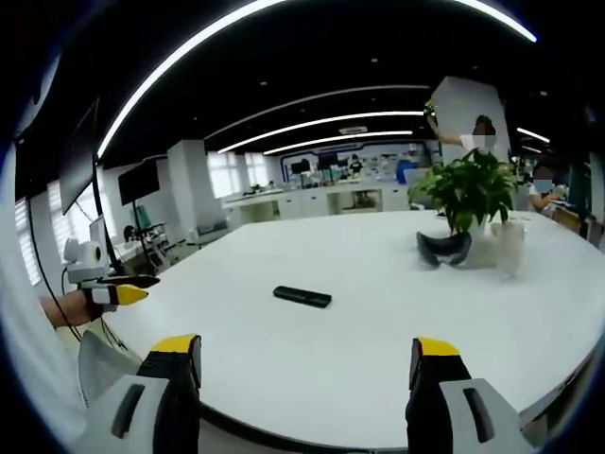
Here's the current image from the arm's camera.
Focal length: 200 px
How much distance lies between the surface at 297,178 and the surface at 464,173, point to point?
Somewhere around 428.4 centimeters.

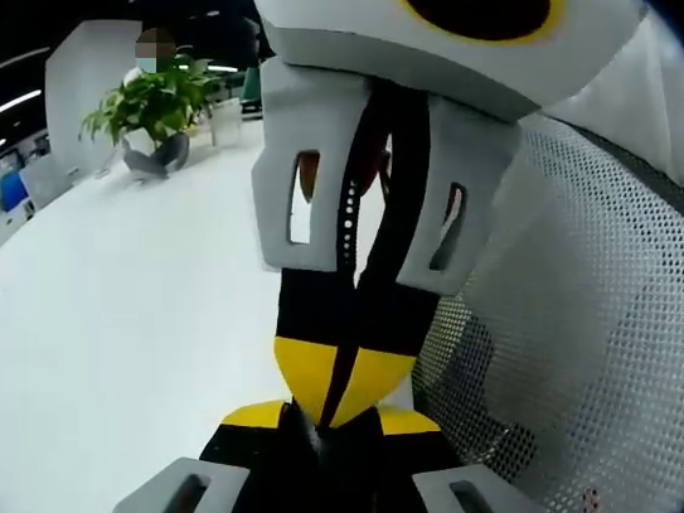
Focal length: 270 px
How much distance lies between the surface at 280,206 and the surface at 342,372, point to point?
Somewhere around 6.9 centimeters.

